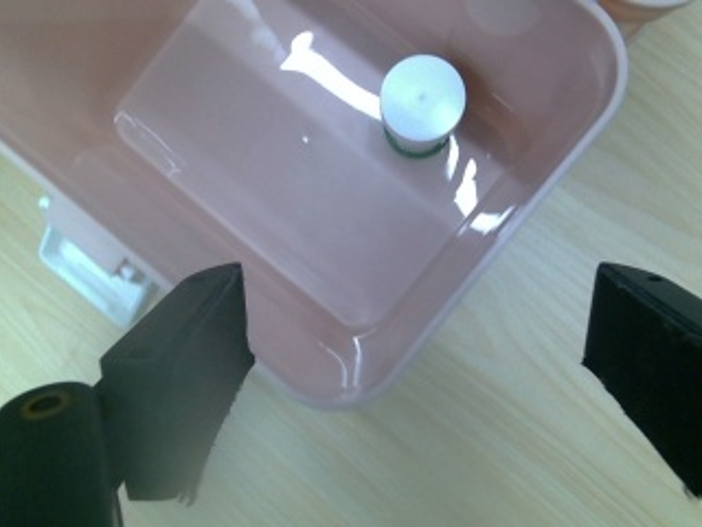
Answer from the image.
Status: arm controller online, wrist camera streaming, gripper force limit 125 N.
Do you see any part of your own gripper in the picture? Yes, its dark fingers.
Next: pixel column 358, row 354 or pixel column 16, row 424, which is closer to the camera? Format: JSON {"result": "pixel column 16, row 424"}
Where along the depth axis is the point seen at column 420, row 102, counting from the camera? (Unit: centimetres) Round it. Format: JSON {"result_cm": 22}
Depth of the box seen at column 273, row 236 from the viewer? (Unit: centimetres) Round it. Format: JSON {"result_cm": 28}
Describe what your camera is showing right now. I'm looking down past my dark gripper fingers at a glossy pinkish plastic bin on a light wood surface, with a small white-topped round object inside it.
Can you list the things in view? Pink bin, white-topped cylindrical object, wooden surface, dark gripper fingers, part of another object
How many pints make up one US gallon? There are 8 pints in one US gallon.
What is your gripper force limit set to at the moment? My gripper force limit is set to 125 N.
